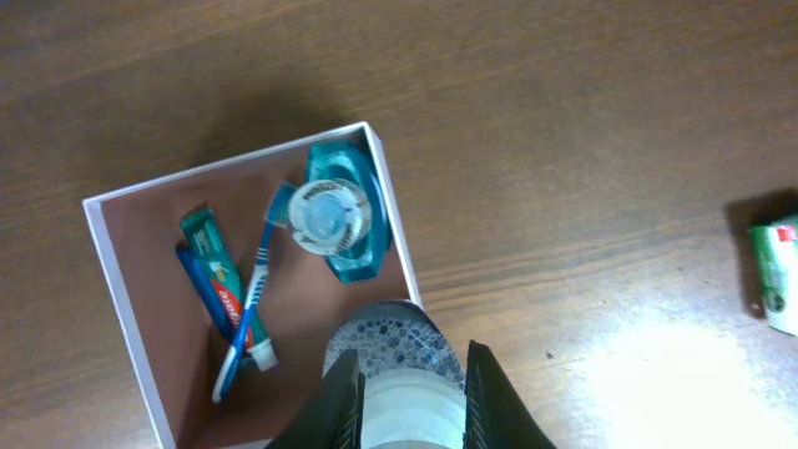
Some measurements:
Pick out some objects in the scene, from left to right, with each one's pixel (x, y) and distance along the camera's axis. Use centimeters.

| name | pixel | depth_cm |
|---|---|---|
| white box | [175, 352] | 30.4 |
| dark blue pen | [192, 266] | 33.7 |
| green toothpaste tube | [200, 228] | 33.8 |
| green toothpaste tube | [774, 245] | 29.9 |

